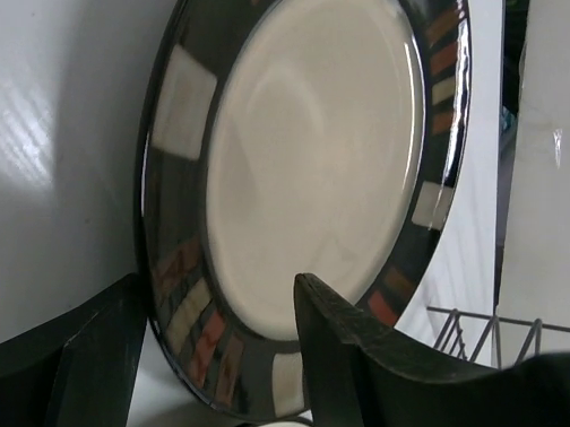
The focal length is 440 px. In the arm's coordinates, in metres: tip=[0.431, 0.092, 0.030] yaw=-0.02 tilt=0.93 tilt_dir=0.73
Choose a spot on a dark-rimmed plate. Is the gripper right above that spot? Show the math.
Dark-rimmed plate: pixel (322, 157)
Spot straight below the gripper: (207, 276)
Gap right in the image ≈ 0.072 m
Gap up in the image ≈ 0.032 m
Image right, in the arm's axes = (cos(yaw), sin(yaw)) = (cos(-0.02), sin(-0.02)) = (1.000, -0.020)
Image up, in the arm's axes = (-sin(yaw), cos(yaw)) = (0.020, 1.000)
Move = gap right · image right + gap up · image up = 0.072 · (1.000, -0.020) + 0.032 · (0.020, 1.000) = (0.073, 0.031) m
Goal = tip + move = (0.431, 0.092) + (0.073, 0.031) = (0.504, 0.123) m
Length of the move = √(0.073² + 0.031²) = 0.079 m
Lined up (within 0.02 m)? 0.079 ≥ 0.02, so no
